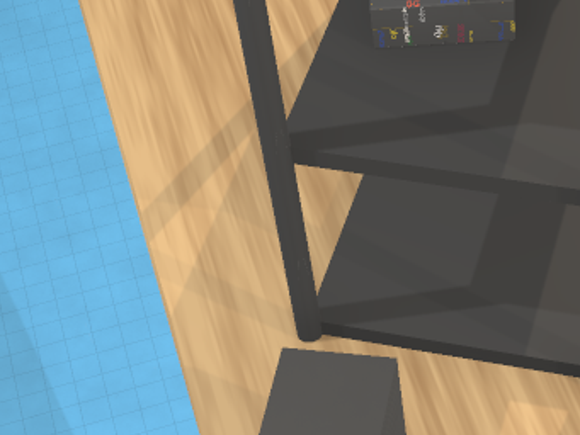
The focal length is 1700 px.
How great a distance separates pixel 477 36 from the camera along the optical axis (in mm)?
890

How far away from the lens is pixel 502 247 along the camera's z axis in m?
0.981

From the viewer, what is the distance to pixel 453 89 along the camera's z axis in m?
0.872

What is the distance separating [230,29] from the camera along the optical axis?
1153 mm

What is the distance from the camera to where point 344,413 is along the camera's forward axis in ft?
2.699

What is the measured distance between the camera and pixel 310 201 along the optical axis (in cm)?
103.9

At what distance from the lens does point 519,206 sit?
1.000m

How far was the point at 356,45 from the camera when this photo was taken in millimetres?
903
